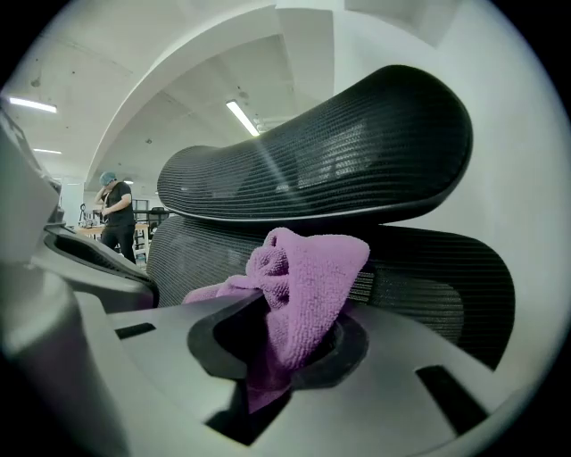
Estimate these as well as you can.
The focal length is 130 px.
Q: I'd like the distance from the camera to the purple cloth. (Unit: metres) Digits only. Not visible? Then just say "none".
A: 0.065
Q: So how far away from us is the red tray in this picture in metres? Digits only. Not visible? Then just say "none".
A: none
